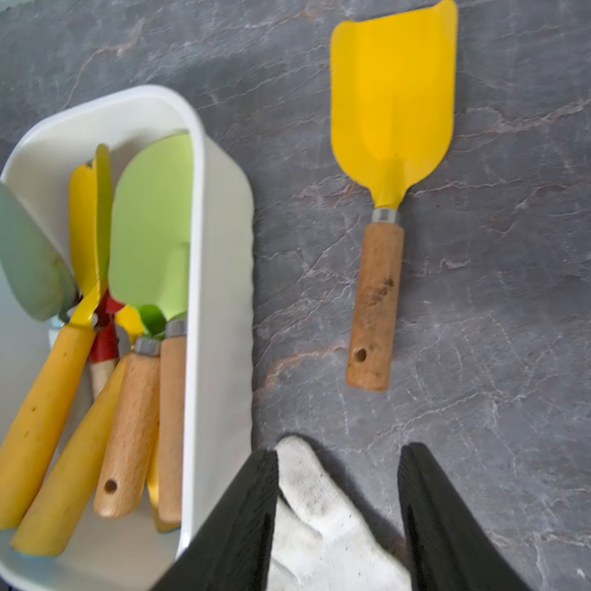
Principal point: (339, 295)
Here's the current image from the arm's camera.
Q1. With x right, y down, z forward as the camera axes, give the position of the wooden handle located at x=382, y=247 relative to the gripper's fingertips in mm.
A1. (23, -69, 77)

